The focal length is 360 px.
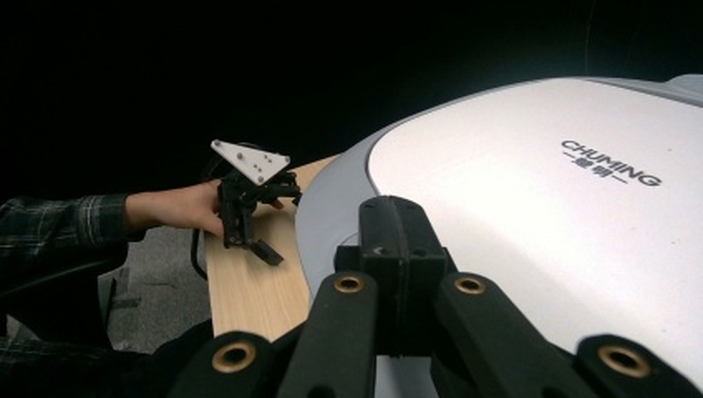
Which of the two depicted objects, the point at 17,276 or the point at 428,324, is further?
the point at 17,276

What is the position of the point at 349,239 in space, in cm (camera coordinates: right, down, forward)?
(-0.1, 1.1, 10.1)

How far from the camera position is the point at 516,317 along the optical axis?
0.061 metres

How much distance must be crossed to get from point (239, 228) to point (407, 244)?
0.390 metres

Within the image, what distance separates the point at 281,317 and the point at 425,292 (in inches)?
13.72

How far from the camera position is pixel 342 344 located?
0.184 feet

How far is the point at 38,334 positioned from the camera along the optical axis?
0.487 m

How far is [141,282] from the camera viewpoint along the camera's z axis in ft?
4.530

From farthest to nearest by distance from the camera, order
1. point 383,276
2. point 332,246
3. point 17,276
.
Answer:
point 17,276 > point 332,246 > point 383,276

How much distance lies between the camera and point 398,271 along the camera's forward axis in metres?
0.079

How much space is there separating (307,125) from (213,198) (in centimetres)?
48.9

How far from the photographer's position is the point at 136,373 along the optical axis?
45.5 centimetres

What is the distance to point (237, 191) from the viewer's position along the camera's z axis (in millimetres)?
445

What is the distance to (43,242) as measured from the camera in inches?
16.97

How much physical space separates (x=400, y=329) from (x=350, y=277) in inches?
0.77

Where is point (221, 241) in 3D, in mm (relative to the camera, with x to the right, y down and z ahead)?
(-184, 60, 511)

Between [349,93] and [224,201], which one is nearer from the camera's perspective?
[224,201]

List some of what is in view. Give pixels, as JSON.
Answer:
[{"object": "lid", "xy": [549, 218]}]
